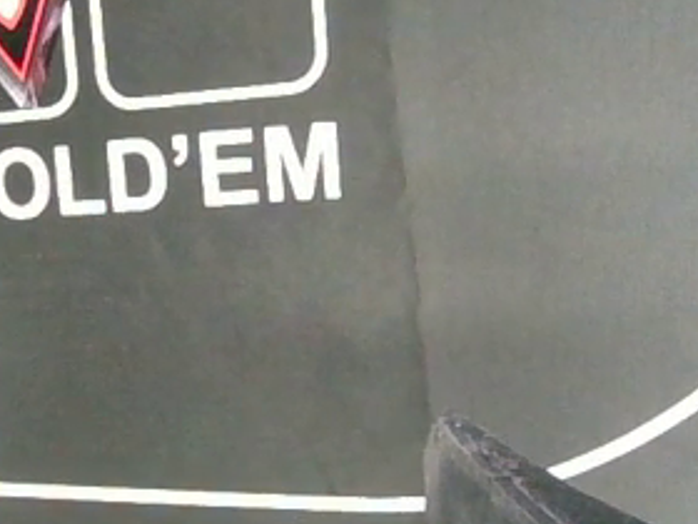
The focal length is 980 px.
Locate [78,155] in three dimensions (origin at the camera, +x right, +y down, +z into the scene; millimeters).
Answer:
(-85, -34, 302)

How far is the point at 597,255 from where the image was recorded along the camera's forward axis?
0.279m

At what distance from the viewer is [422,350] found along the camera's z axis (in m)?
0.291

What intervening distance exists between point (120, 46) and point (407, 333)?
0.122 metres

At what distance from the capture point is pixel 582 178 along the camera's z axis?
27.7 cm

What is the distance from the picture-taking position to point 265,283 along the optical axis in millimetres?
297

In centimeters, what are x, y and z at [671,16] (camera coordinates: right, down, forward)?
(8.1, -6.3, 26.7)

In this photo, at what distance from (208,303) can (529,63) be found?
0.116 meters

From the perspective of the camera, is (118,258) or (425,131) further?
(118,258)

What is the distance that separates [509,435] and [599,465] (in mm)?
26

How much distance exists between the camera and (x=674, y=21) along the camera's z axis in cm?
26.8

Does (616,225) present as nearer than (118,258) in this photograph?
Yes

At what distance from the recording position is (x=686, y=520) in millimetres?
285

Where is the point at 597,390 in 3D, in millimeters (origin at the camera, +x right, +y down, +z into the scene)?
(68, 36, 284)

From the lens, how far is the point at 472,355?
0.289 m

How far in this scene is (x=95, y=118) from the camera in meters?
0.299

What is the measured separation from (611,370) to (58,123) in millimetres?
180

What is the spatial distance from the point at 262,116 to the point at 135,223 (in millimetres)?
53

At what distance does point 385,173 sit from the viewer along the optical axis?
28.6 centimetres

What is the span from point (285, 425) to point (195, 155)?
8.7 cm
